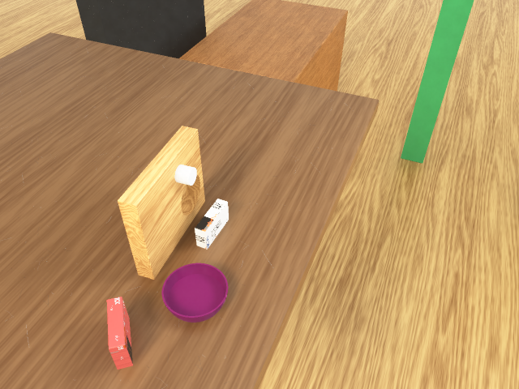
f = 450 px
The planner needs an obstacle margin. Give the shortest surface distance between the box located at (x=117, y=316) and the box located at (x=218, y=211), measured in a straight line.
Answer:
4.8 in.
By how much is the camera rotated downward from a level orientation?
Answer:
42 degrees.
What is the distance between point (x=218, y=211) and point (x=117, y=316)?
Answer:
7.2 in.
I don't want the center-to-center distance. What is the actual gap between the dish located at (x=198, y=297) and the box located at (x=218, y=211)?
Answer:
1.4 in.
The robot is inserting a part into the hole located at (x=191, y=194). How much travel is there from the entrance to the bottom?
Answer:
0.8 in.
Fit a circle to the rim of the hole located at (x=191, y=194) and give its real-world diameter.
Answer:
2.2 in.
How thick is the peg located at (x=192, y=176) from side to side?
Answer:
0.9 in.
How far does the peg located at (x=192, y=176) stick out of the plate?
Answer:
0.7 in.
